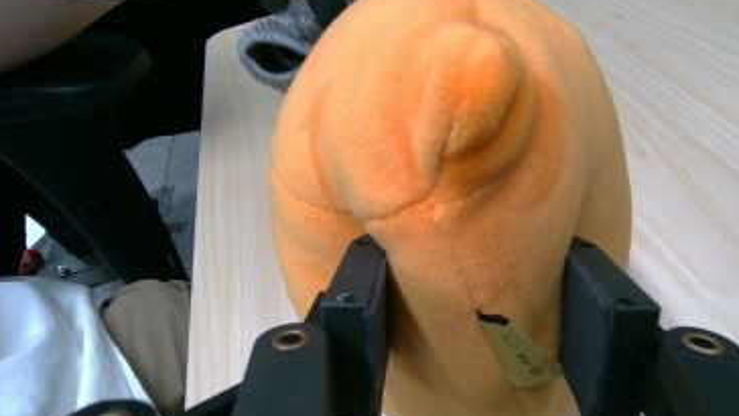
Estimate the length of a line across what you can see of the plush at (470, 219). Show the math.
Actual span ≈ 10.2 cm
Edges: (273, 219), (630, 219)
Span in the image = 630 - 273 = 357 px
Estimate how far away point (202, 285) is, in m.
0.238
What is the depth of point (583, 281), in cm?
8.3
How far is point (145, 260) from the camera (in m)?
0.494
